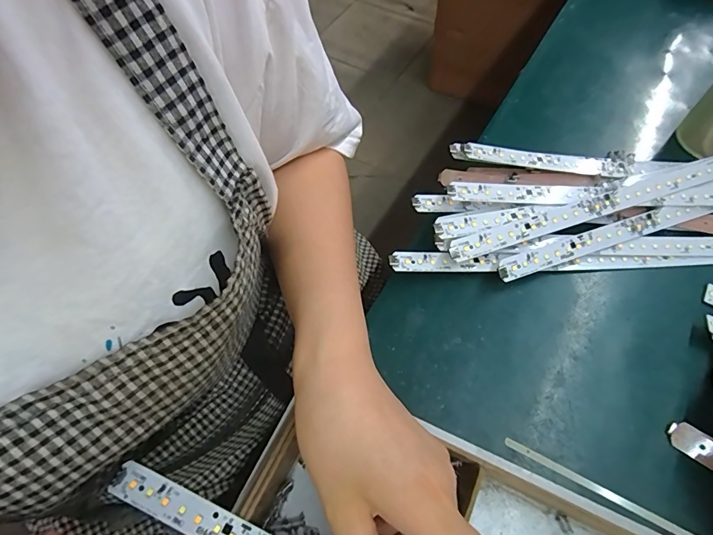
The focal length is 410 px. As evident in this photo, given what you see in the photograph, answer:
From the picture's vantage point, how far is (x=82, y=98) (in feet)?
0.511

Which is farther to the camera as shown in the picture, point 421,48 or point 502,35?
point 421,48

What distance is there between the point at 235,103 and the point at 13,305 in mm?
124

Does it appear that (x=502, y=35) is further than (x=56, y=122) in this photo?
Yes

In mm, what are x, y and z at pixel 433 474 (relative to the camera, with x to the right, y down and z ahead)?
(36, 95, 188)

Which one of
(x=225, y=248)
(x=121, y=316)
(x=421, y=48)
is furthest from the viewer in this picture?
(x=421, y=48)

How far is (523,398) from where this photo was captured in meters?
0.282

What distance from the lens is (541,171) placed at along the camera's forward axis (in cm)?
35.9

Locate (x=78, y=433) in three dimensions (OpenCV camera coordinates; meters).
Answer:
(-0.122, 0.074, 0.191)

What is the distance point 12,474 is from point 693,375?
0.398m

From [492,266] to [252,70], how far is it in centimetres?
21.7

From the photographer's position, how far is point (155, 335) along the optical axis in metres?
0.188

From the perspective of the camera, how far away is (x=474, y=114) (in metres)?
1.245

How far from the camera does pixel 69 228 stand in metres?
0.163

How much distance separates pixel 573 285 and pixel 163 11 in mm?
314

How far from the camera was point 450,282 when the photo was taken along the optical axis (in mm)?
321

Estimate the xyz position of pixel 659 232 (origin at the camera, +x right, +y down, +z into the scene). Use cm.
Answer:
(25.7, -2.9, 33.6)

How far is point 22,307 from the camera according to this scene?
0.173 m

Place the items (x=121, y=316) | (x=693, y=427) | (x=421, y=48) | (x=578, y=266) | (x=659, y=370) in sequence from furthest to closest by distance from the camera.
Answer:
(x=421, y=48) > (x=578, y=266) > (x=659, y=370) > (x=693, y=427) > (x=121, y=316)

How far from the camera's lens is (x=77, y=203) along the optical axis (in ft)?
0.521

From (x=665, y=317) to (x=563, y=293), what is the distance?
7.7 centimetres

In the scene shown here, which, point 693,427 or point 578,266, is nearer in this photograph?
point 693,427

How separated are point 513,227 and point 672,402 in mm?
164
